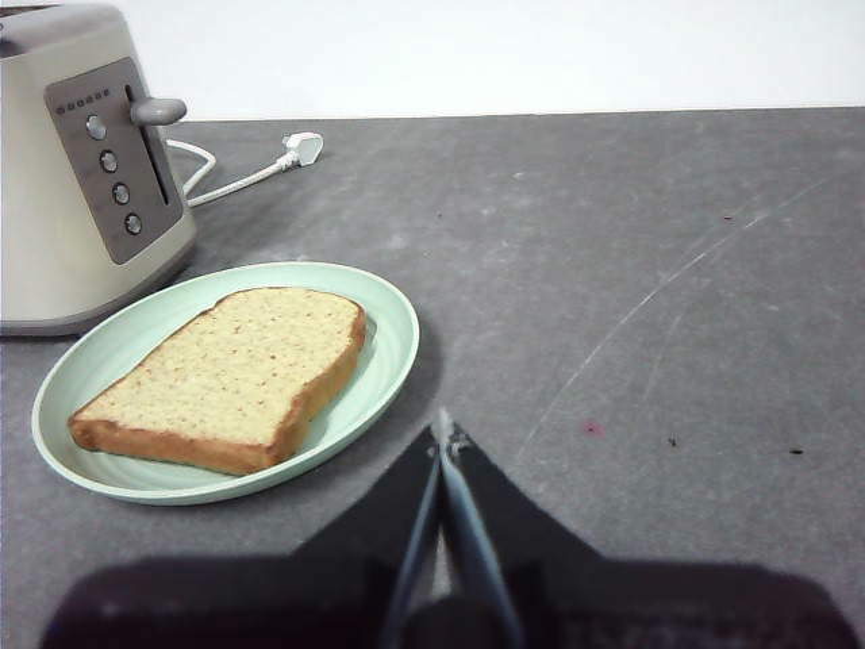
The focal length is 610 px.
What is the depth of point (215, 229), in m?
0.529
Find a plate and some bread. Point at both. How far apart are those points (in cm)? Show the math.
Plate: at (125, 338), depth ≈ 36.2 cm
Bread: at (230, 391), depth ≈ 30.5 cm
Offset in the image plane ≈ 8.6 cm
Depth offset = 36.2 - 30.5 = 5.7 cm
Straight-line distance = sqrt(offset in the image plane^2 + depth offset^2) = sqrt(8.6^2 + 5.7^2) = 10.3 cm
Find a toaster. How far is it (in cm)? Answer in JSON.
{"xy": [97, 233], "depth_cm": 36.7}
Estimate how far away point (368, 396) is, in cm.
32.3
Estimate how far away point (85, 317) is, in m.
0.381
